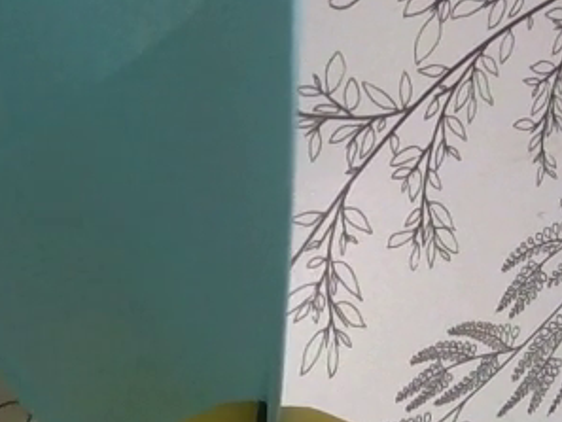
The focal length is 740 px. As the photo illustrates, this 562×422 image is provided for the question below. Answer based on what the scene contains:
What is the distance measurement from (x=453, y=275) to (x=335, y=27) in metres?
0.051

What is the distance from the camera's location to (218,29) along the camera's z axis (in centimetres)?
10.0

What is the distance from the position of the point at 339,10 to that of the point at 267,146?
0.091ft

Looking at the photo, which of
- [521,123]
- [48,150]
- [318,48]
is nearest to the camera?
[48,150]

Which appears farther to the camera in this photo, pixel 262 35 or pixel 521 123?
pixel 521 123

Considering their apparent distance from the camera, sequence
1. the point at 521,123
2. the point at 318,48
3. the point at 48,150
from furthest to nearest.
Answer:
1. the point at 521,123
2. the point at 318,48
3. the point at 48,150

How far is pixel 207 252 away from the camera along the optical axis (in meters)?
0.105

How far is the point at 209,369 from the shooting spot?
108 millimetres

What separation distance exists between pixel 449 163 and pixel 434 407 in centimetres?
4.6

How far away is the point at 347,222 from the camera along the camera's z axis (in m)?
0.125

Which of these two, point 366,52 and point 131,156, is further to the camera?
point 366,52

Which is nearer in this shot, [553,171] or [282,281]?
[282,281]

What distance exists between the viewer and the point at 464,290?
14.0 cm

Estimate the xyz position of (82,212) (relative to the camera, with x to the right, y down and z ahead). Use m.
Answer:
(-0.027, 0.000, 0.098)

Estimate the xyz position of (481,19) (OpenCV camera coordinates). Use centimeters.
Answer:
(3.6, -3.4, 13.1)

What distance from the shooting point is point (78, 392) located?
10.5cm

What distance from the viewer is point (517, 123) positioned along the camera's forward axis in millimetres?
139

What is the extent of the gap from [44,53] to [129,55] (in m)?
0.011

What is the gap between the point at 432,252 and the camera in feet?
0.442

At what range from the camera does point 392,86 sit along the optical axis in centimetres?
12.5

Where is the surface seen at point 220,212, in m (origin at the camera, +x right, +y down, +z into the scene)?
(-0.009, 0.000, 0.105)

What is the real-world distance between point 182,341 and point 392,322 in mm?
43
